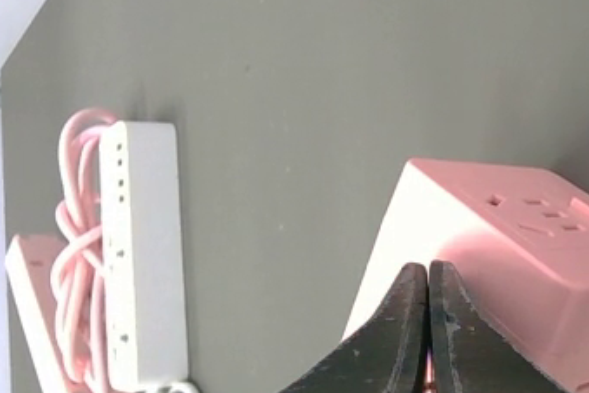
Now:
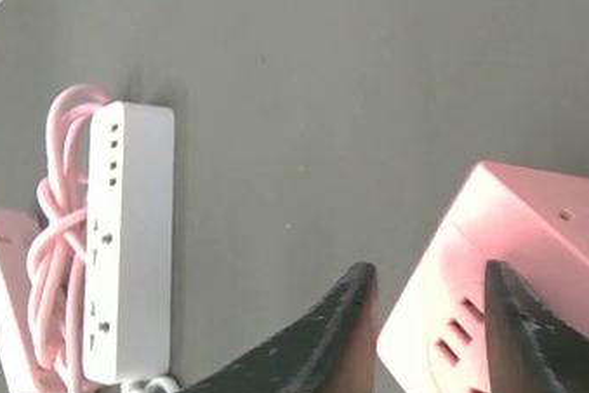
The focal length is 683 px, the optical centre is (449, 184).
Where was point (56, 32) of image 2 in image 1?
[70, 61]
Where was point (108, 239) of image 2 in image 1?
[121, 253]
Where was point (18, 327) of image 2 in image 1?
[51, 344]
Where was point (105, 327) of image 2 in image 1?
[124, 339]
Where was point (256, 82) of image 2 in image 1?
[243, 91]
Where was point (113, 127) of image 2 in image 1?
[118, 146]
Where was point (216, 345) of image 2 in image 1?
[227, 347]
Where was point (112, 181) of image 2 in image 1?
[120, 198]
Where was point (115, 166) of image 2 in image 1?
[122, 183]
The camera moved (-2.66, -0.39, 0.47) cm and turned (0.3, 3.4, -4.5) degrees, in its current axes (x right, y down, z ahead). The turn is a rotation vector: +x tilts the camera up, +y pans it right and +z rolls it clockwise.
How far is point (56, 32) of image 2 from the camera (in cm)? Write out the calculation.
Same point in image 1: (70, 61)
Lens distortion: small
Corrected for the turn = (70, 61) rotated by (-0.3, -3.4, 4.5) degrees = (27, 28)
Parallax in x = 27 − 56 = -29 px
Pixels from centre = 27 − 449 = -422 px
Depth = (focal length × move right − pixels from centre × move ahead) ÷ parallax = (683 × (-2.66) − (-422) × 0.47) ÷ (-29) = (-1816.78 − (-198.34)) ÷ (-29) = -1618.44 ÷ (-29) = 55.8 cm
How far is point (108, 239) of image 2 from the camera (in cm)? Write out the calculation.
Same point in image 1: (121, 253)
Lens distortion: small
Corrected for the turn = (121, 253) rotated by (-0.3, -3.4, 4.5) degrees = (65, 230)
Parallax in x = 65 − 108 = -43 px
Pixels from centre = 65 − 449 = -384 px
Depth = (focal length × move right − pixels from centre × move ahead) ÷ parallax = (683 × (-2.66) − (-384) × 0.47) ÷ (-43) = (-1816.78 − (-180.48)) ÷ (-43) = -1636.3 ÷ (-43) = 38.1 cm
